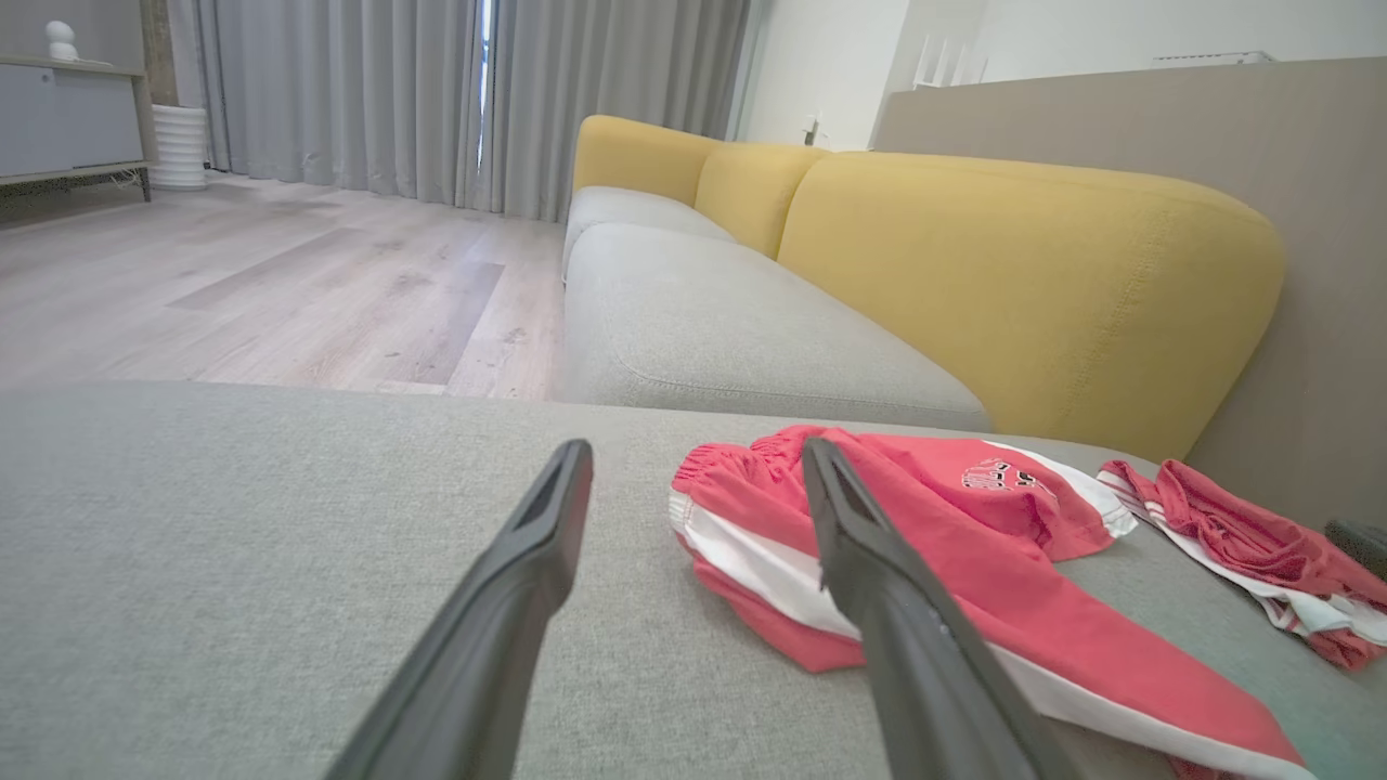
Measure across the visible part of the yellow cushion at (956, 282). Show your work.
Actual span ≈ 109.5 cm
Edge pixels: (780, 251), (1259, 337)
Span in the image = √((1259 - 780)² + (337 - 251)²) = 487 px
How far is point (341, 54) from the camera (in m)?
2.761
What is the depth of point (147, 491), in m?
0.241
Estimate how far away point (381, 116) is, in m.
2.941
